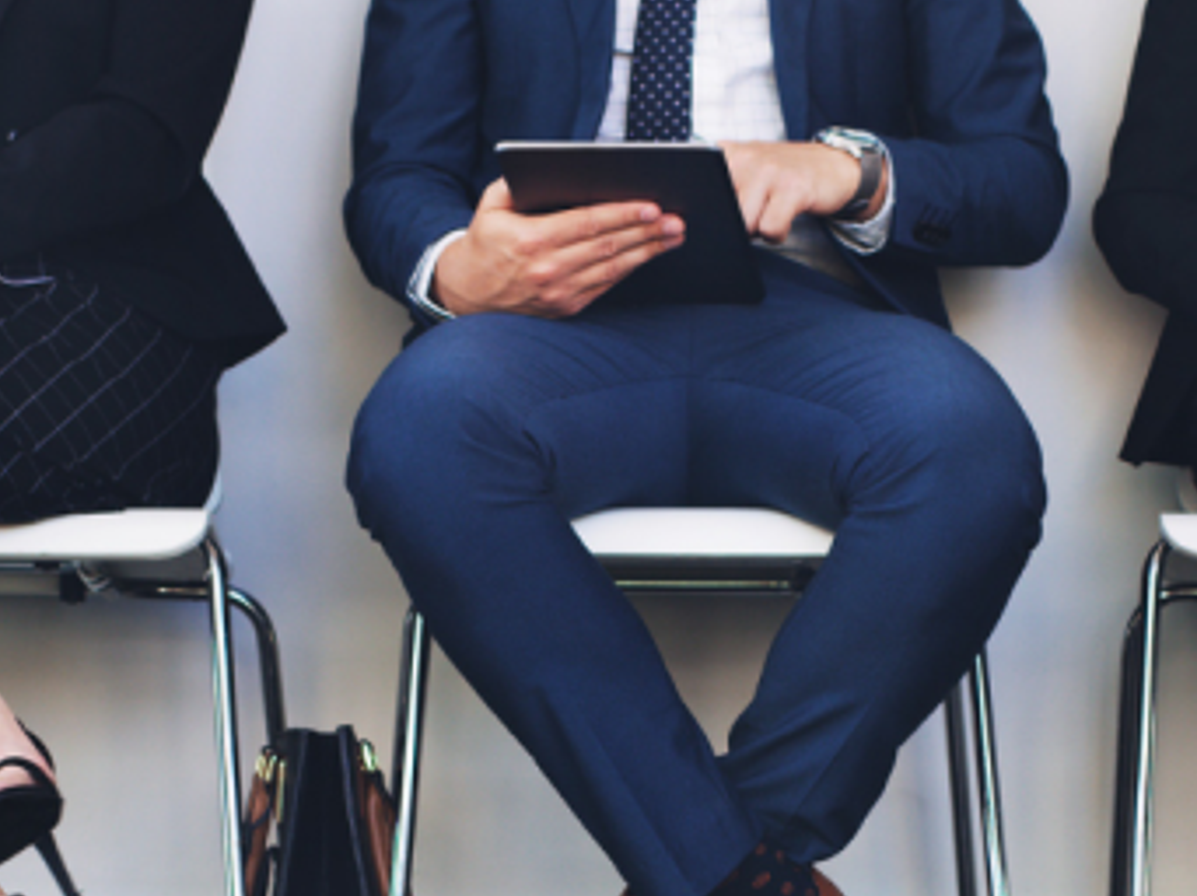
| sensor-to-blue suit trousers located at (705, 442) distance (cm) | 239 |
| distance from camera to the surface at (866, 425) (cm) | 228 |
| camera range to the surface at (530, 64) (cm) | 258 |
